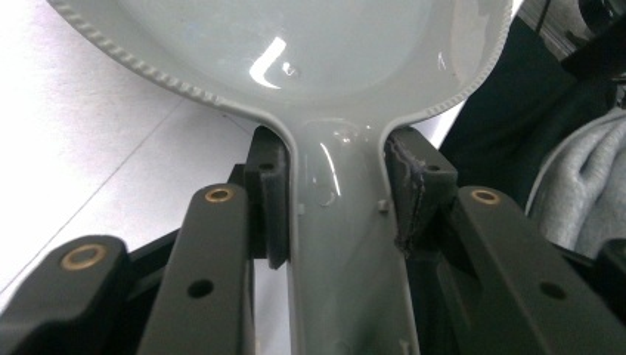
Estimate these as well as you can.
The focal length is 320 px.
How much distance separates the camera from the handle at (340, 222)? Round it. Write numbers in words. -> nine centimetres
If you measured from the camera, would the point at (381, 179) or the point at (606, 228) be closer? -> the point at (381, 179)
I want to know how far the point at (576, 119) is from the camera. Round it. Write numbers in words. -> twenty-eight centimetres
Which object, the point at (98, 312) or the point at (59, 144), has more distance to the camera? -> the point at (59, 144)
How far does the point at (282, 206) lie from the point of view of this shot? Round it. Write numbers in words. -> eight centimetres
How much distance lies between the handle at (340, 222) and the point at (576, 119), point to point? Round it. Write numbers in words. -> thirty centimetres
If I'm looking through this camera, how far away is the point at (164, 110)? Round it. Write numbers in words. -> thirteen centimetres
